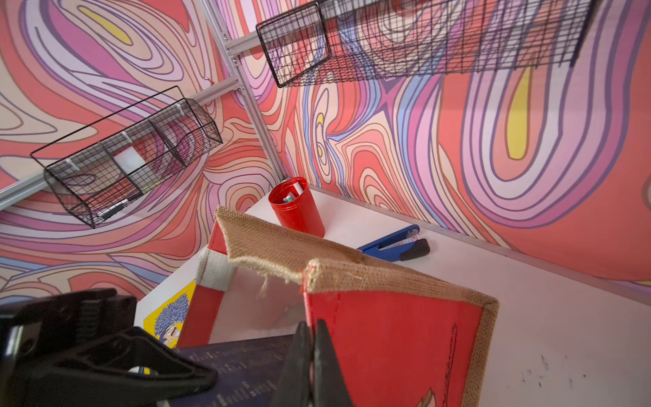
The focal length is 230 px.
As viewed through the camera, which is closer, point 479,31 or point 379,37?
point 479,31

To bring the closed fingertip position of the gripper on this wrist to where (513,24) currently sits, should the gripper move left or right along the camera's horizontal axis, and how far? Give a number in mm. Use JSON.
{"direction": "right", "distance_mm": 269}

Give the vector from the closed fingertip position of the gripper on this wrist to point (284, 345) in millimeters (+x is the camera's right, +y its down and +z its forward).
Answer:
(-28, 69, 111)

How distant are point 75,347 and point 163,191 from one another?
0.686 m

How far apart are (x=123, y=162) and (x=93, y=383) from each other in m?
0.556

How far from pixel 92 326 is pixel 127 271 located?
0.717 metres

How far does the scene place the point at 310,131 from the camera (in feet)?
2.393

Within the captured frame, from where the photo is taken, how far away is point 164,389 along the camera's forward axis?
0.432 ft

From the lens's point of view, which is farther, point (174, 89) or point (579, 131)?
point (174, 89)

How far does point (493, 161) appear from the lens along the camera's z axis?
1.364 ft

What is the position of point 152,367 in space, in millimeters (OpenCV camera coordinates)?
(-103, 98, 145)

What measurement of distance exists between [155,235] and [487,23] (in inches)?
36.39

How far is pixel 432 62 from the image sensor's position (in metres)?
0.398

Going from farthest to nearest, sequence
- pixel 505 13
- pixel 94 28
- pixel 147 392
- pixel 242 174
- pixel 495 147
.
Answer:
pixel 242 174, pixel 94 28, pixel 495 147, pixel 505 13, pixel 147 392

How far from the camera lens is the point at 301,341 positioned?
0.080 m

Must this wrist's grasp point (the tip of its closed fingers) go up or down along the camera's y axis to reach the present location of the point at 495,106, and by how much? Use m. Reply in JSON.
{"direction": "up", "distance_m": 0.198}

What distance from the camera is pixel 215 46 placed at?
2.362 ft

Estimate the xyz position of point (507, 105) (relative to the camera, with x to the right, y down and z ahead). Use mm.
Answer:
(305, -144, 360)

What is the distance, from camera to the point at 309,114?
69.1 cm

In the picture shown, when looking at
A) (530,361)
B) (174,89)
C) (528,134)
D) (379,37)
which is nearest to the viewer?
(530,361)

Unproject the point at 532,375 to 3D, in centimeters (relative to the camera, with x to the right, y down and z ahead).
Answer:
(30.6, 22.5, 31.8)

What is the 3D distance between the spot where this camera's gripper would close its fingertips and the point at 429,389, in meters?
0.137

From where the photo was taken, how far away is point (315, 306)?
0.100m

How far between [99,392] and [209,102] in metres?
0.770

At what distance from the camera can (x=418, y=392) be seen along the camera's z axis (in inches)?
6.20

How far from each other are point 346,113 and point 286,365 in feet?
1.944
